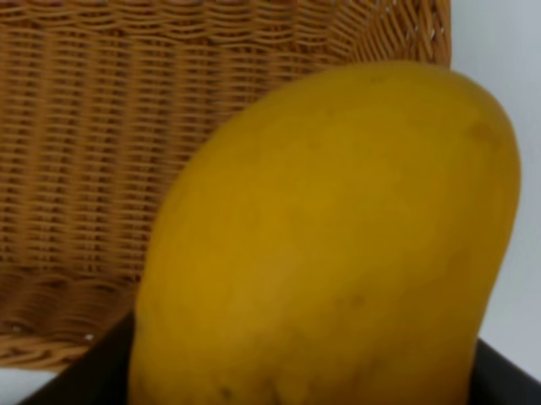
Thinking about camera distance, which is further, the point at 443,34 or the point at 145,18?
the point at 145,18

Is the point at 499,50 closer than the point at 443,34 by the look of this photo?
No

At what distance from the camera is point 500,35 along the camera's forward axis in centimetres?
28.8

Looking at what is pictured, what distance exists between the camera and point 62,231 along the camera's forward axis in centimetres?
27.1

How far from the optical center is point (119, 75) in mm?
279

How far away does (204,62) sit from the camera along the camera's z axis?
0.906 feet

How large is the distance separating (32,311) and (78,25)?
0.493 ft

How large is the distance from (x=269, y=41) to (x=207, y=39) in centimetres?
3.4

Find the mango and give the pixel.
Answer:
(330, 245)

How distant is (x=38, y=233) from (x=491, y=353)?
9.17 inches

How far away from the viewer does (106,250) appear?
0.885 feet

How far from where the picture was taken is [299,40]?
10.70 inches

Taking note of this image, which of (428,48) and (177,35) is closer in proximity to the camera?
(428,48)

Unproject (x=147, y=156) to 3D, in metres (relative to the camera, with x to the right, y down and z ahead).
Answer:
(-0.065, -0.026, 0.273)

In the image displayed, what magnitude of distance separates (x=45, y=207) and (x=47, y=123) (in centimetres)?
4.5

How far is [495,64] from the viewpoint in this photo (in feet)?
0.940

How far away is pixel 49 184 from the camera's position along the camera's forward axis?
0.270m

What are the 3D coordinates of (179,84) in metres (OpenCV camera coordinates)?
(-0.049, -0.065, 0.275)
